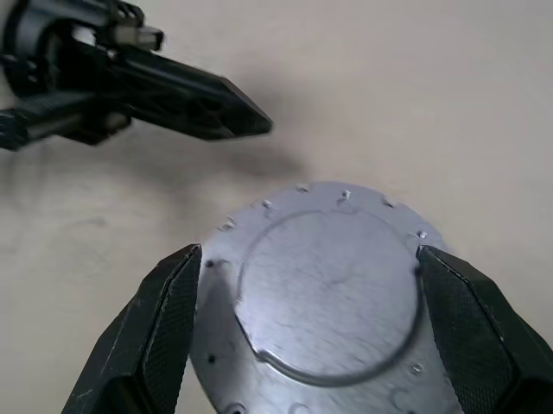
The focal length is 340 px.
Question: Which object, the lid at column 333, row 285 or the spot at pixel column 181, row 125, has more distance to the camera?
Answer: I'd go with the spot at pixel column 181, row 125.

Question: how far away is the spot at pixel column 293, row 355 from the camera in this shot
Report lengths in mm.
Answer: I'd estimate 90 millimetres.

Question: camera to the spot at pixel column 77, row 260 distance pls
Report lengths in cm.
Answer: Its depth is about 16.3 centimetres.

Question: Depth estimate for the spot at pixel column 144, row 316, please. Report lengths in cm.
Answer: Around 6.9 centimetres.

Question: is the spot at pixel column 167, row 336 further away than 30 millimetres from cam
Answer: yep

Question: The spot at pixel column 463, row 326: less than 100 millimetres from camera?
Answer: yep

